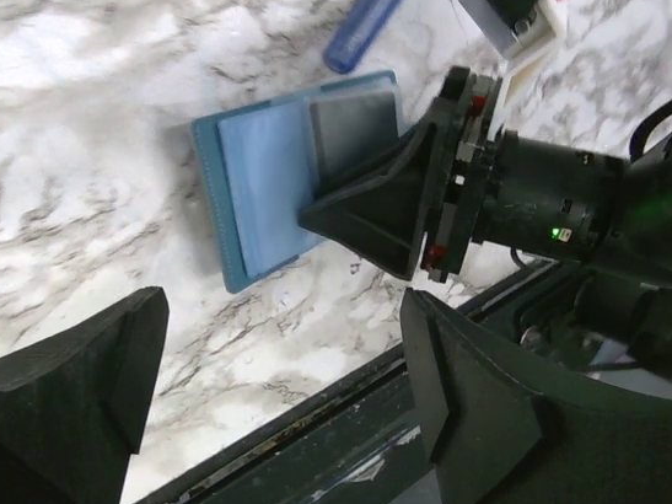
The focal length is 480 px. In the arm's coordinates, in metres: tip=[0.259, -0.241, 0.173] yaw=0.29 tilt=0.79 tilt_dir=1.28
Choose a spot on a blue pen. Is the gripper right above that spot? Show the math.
Blue pen: pixel (372, 9)
Spot straight below the gripper: (164, 217)
Gap right in the image ~ 0.128 m
Gap up in the image ~ 0.121 m
Image right, in the arm's axes = (cos(yaw), sin(yaw)) = (cos(0.29), sin(0.29)) = (0.958, 0.286)
Image up, in the arm's axes = (-sin(yaw), cos(yaw)) = (-0.286, 0.958)
Move = gap right * image right + gap up * image up = 0.128 * (0.958, 0.286) + 0.121 * (-0.286, 0.958) = (0.088, 0.153) m
New position = tip + move = (0.259, -0.241) + (0.088, 0.153) = (0.347, -0.088) m
Distance to move = sqrt(0.088**2 + 0.153**2) = 0.177 m
Lined up (within 0.02 m)? 0.177 >= 0.02, so no
